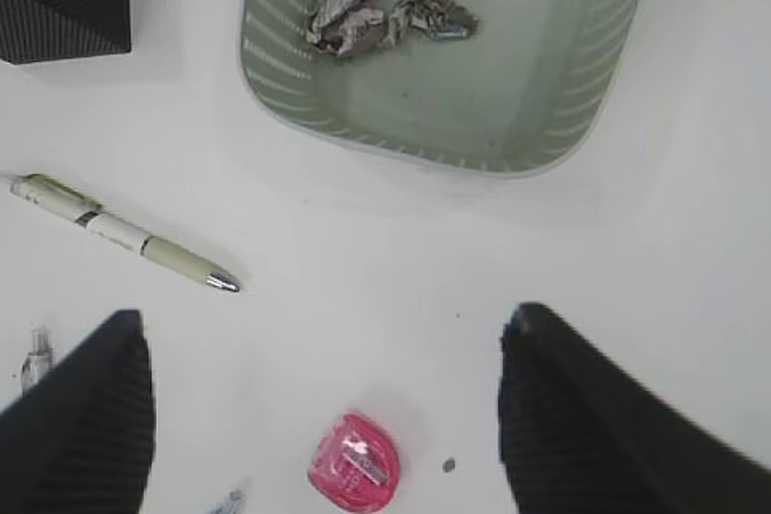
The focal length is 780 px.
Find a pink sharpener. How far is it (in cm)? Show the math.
Position in the image: (356, 463)
Edge pixels: (321, 439), (395, 492)
Apparent size = sqrt((395 - 321)^2 + (492 - 439)^2) = 91 px
Actual size: about 4.2 cm
Depth = focal length * actual size / apparent size = 780 * 4.2 / 91 = 36.0 cm
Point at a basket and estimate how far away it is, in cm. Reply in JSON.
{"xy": [296, 3], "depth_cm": 38.4}
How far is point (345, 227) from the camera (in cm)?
39.9
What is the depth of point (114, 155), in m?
0.43
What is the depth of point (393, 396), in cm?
38.5
